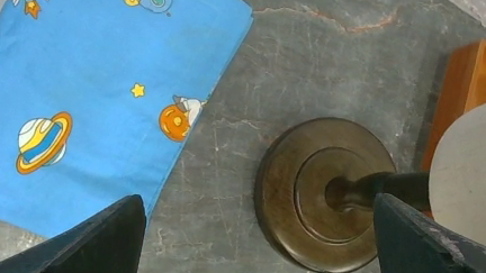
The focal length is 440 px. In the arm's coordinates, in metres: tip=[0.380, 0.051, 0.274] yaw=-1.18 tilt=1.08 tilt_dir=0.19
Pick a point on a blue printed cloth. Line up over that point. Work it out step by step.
Blue printed cloth: at (72, 111)
Spot straight below the gripper: (157, 211)
Offset right in the picture ≈ -0.074 m
Offset up in the picture ≈ 0.080 m
Picture right, in the arm's axes = (cos(yaw), sin(yaw)) = (cos(-1.18), sin(-1.18)) = (0.381, -0.925)
Picture up, in the arm's axes = (-sin(yaw), cos(yaw)) = (0.925, 0.381)
Move = offset right × picture right + offset up × picture up = -0.074 × (0.381, -0.925) + 0.080 × (0.925, 0.381) = (0.046, 0.099) m
New position = tip + move = (0.380, 0.051) + (0.046, 0.099) = (0.426, 0.150) m
Distance to move = √(0.046² + 0.099²) = 0.109 m
Lined up already (within 0.02 m)? 0.109 ≥ 0.02, so no
